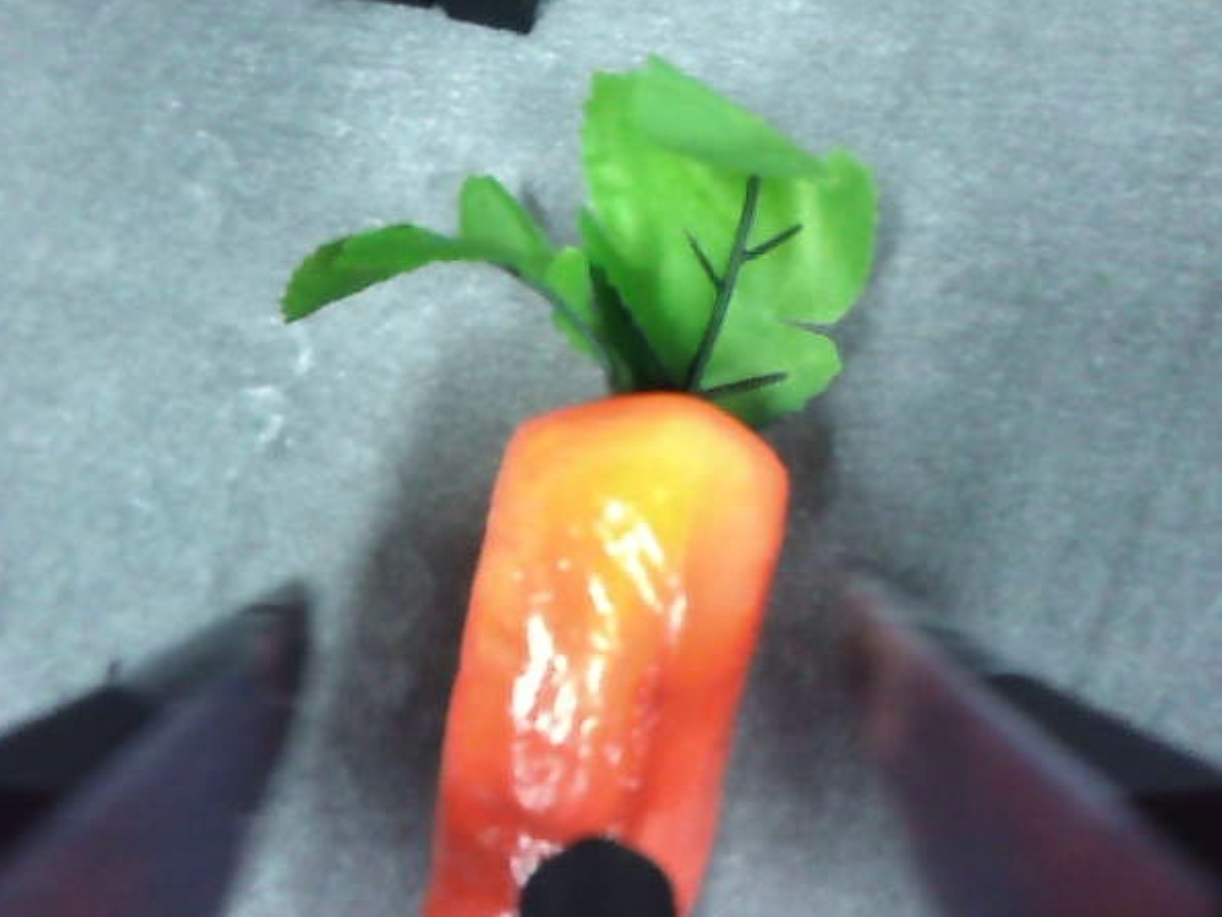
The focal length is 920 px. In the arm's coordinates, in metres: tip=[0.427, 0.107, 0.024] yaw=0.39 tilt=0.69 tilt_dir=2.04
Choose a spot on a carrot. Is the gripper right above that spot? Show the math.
Carrot: pixel (607, 612)
Where the gripper would land: (581, 600)
Offset right in the picture: about 0.004 m
Offset up in the picture: about -0.005 m
Picture right, in the arm's axes = (cos(yaw), sin(yaw)) = (cos(0.39), sin(0.39)) = (0.925, 0.380)
Picture up, in the arm's axes = (-sin(yaw), cos(yaw)) = (-0.380, 0.925)
Move = offset right * picture right + offset up * picture up = 0.004 * (0.925, 0.380) + (-0.005) * (-0.380, 0.925) = (0.006, -0.003) m
Target = tip + move = (0.427, 0.107) + (0.006, -0.003) = (0.433, 0.104) m
Length of the move = sqrt(0.006^2 + (-0.003)^2) = 0.007 m
Lined up (within 0.02 m)? 0.007 < 0.02, so yes
